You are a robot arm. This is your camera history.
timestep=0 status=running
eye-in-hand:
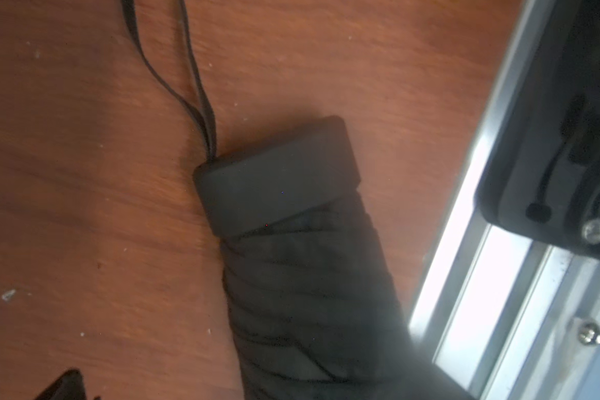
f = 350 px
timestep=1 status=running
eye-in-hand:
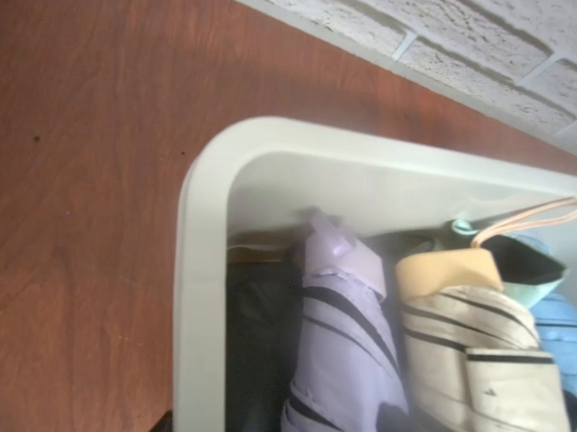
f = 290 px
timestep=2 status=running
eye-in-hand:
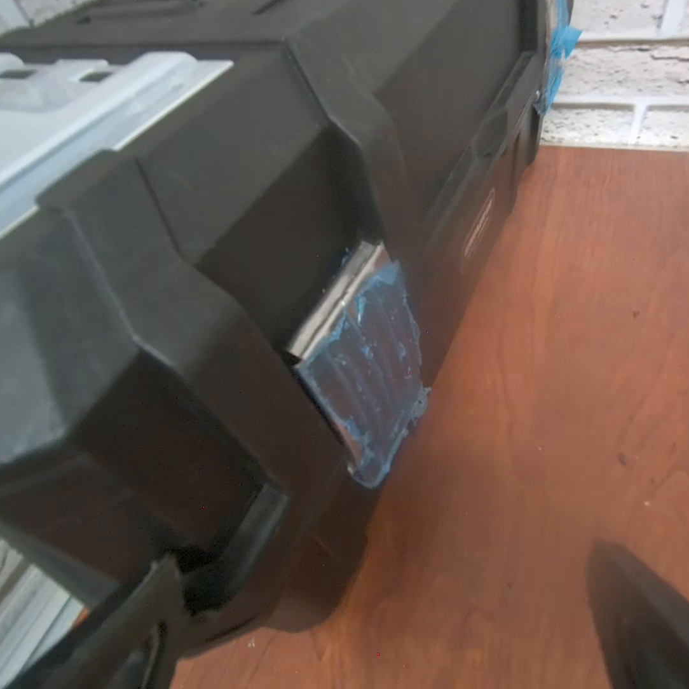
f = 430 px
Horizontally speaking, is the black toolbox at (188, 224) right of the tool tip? no
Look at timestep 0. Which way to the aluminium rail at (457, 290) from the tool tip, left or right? right
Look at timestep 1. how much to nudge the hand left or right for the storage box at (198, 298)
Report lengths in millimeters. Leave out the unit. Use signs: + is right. -24
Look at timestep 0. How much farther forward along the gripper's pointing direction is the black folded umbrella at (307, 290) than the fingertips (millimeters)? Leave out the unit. 27
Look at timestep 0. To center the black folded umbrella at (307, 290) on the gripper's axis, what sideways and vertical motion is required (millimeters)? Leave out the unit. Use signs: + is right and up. (18, 4)
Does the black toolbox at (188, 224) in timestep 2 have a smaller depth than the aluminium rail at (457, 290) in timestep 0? yes
